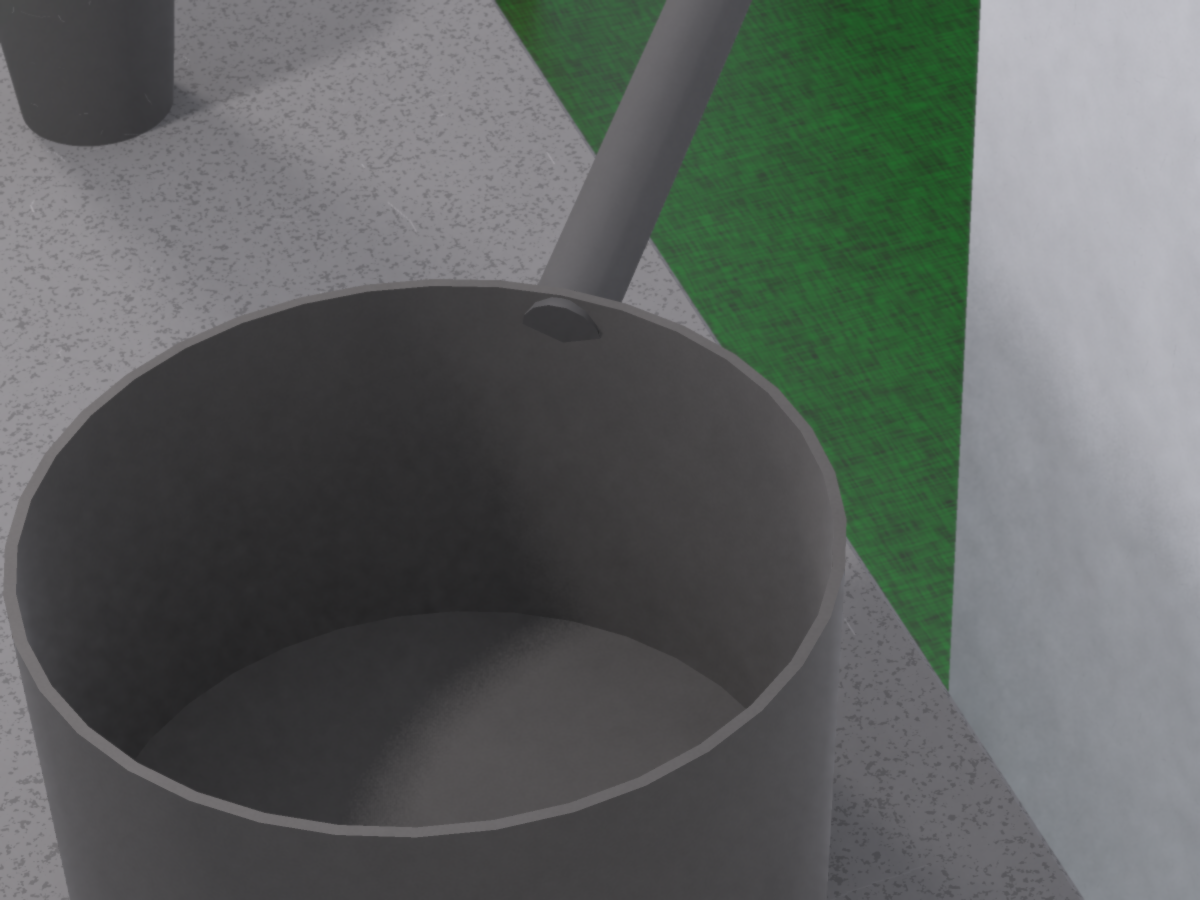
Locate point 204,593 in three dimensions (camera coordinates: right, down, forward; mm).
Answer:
(-105, 38, 950)

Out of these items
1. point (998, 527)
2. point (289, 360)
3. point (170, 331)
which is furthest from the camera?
point (998, 527)

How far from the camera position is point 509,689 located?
0.96 metres

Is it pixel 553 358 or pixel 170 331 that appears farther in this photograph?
pixel 170 331

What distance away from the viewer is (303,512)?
956mm

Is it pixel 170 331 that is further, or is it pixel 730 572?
pixel 170 331

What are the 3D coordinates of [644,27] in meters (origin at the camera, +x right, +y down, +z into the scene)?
(0.034, -0.321, 2.706)

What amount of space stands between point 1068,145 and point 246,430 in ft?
2.15

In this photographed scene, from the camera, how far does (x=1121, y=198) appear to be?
146.6cm

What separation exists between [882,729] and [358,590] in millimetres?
149

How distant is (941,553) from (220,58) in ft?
3.60

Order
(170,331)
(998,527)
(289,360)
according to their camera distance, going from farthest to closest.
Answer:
(998,527) > (170,331) > (289,360)

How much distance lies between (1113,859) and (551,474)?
2.532 ft

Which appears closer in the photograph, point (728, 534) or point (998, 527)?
point (728, 534)

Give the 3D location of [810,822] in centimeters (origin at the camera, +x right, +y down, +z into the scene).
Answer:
(5.0, 8.9, 85.4)

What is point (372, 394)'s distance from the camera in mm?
940

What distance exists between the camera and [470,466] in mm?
957

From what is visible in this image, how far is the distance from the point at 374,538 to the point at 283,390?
2.37 inches

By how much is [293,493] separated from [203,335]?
0.06 metres

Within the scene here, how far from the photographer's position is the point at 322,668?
0.97m

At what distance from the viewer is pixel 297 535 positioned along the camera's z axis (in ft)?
3.15

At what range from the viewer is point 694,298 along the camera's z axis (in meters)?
2.44

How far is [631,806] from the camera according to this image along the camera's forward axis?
2.565ft
